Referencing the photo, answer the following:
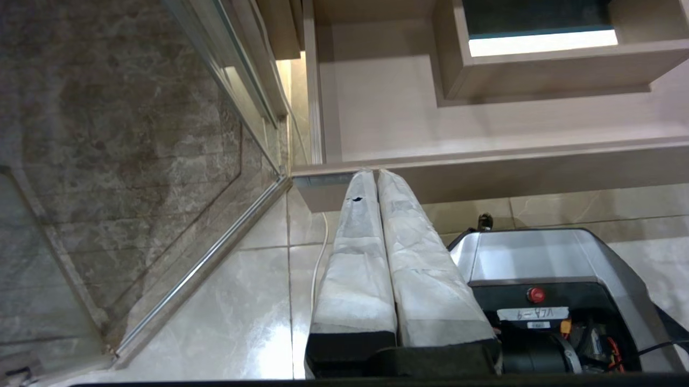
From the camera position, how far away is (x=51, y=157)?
2.685ft

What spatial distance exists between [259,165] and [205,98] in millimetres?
230

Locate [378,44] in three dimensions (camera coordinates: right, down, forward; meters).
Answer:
(0.080, -0.294, 0.669)

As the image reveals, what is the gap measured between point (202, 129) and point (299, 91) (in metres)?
0.26

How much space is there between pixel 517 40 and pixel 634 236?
23.18 inches

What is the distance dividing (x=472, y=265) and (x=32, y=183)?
964 mm

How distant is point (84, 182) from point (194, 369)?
0.49m

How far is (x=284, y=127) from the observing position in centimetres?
84.7

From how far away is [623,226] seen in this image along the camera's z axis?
2.810 ft

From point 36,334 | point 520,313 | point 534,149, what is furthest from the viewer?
point 36,334

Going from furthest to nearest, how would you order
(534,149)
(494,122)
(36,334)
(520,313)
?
(36,334) → (494,122) → (520,313) → (534,149)

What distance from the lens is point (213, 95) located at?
87.3 centimetres

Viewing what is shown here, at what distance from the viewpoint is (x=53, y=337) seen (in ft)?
2.34

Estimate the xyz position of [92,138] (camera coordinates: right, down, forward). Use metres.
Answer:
(-0.584, -0.140, 0.834)

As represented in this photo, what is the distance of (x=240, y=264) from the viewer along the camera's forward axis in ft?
2.56

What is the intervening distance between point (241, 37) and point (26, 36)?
0.76 meters

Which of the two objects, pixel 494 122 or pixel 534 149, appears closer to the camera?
pixel 534 149

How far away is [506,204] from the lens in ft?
2.71

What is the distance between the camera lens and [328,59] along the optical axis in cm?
66.0

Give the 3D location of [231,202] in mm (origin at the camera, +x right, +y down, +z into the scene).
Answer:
(-243, 12, 798)

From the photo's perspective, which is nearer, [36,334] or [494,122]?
[494,122]

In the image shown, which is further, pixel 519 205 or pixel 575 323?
pixel 519 205

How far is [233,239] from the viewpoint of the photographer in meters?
0.77
